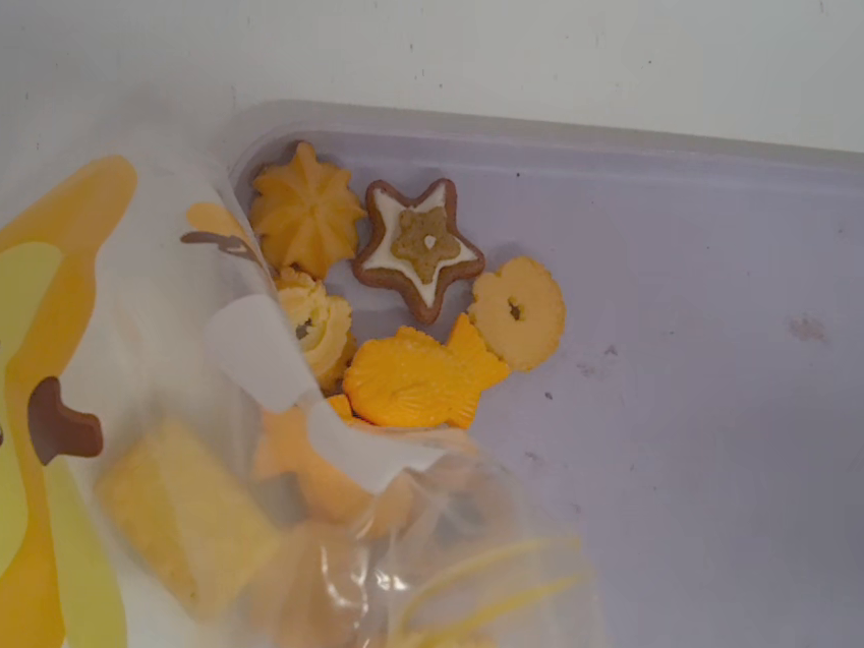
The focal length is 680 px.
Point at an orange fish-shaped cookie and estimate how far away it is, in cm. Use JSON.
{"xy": [417, 381], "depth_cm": 25.0}
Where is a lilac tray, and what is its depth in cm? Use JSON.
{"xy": [763, 424], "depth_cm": 31.8}
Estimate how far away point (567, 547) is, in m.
0.272
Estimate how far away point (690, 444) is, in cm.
30.3
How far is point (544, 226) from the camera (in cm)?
29.3
